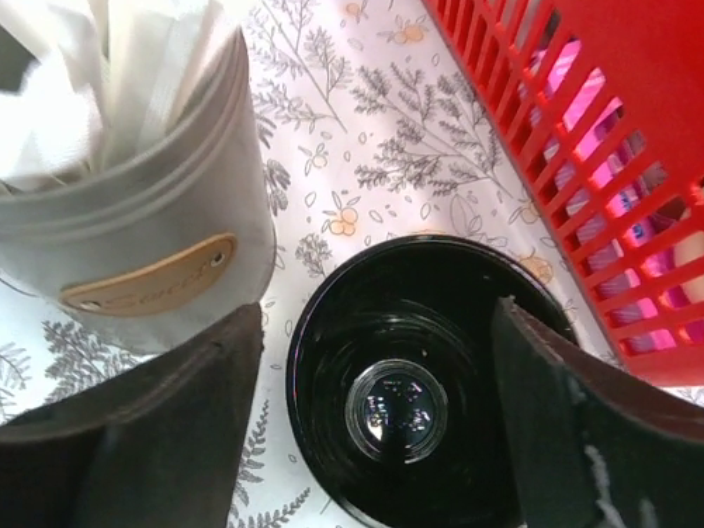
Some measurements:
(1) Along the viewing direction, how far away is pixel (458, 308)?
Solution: From the viewpoint of this photo, pixel (458, 308) is 20.8 centimetres away.
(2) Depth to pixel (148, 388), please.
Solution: In this image, the depth of pixel (148, 388) is roughly 9.1 centimetres.
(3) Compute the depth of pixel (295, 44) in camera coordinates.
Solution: Pixel (295, 44) sits 33.6 centimetres from the camera.
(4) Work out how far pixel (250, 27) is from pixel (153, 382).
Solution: Pixel (250, 27) and pixel (153, 382) sit about 29.8 centimetres from each other.
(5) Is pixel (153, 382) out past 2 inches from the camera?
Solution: yes
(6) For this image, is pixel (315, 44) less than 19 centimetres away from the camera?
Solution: no
